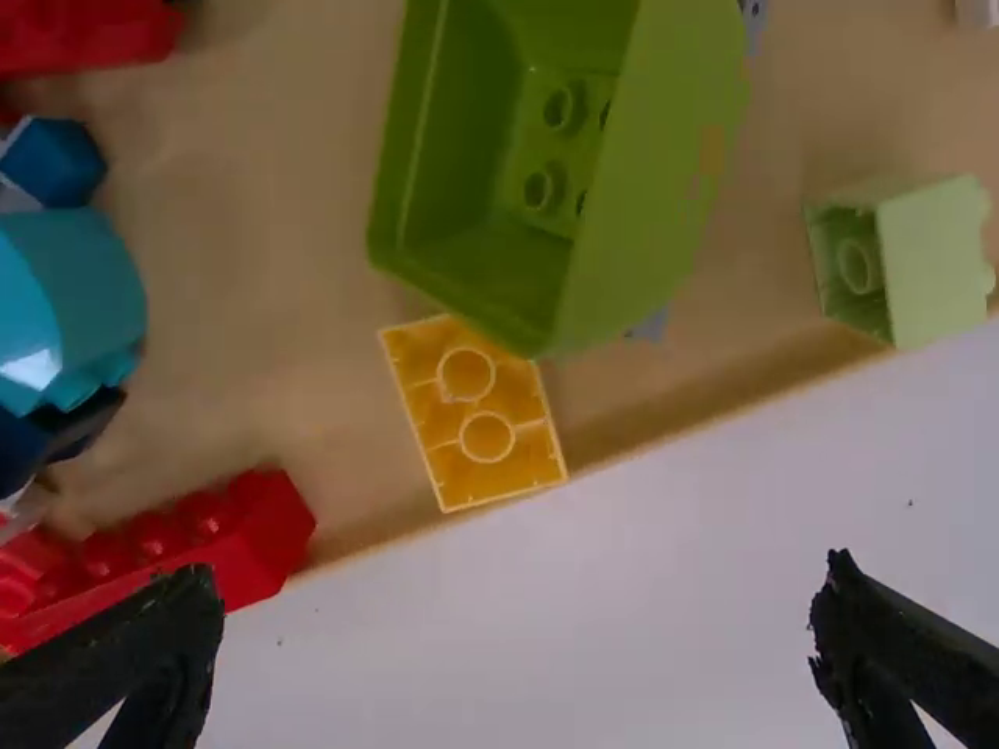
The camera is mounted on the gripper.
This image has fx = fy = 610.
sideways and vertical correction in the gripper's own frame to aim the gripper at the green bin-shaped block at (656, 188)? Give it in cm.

right: 2.2, then up: 5.8

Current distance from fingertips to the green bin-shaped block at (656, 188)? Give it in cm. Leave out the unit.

6.9

